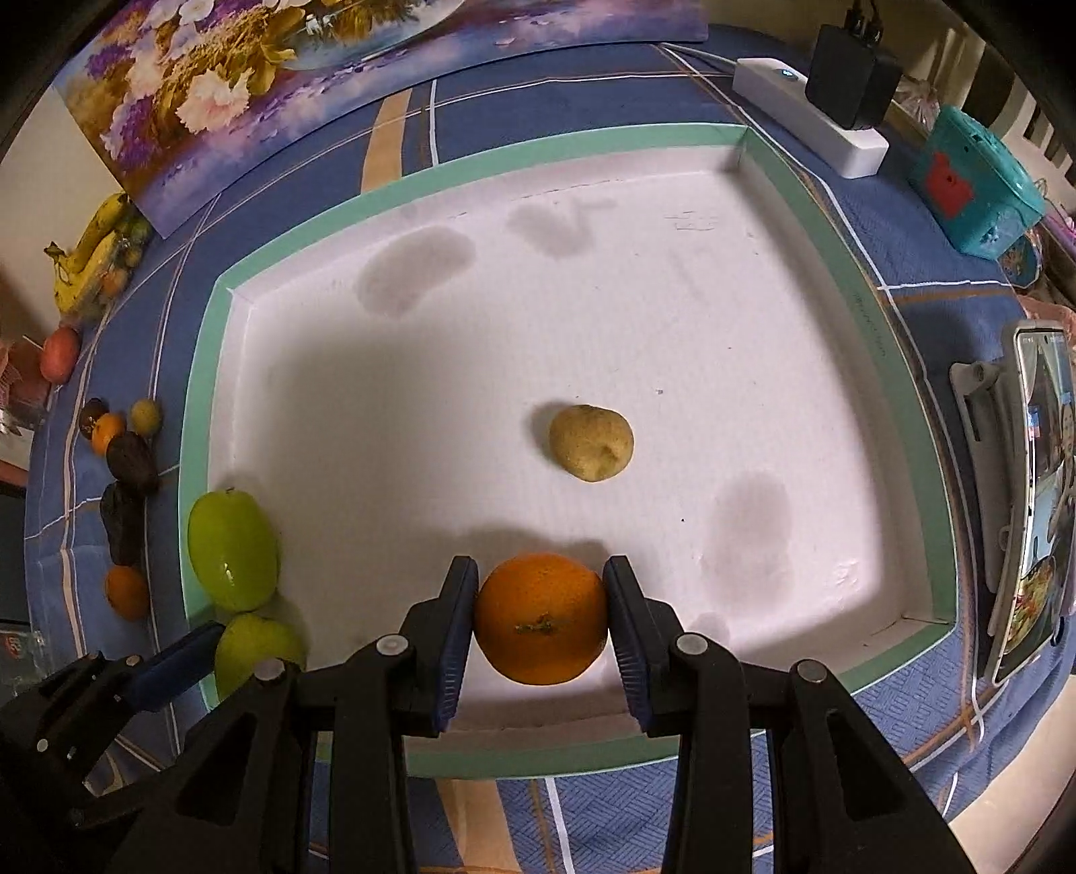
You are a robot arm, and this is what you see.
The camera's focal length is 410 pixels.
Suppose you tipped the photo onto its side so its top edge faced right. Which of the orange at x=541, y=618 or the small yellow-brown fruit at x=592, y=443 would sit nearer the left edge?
The orange
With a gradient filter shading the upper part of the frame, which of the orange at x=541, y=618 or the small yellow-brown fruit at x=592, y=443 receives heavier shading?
The small yellow-brown fruit
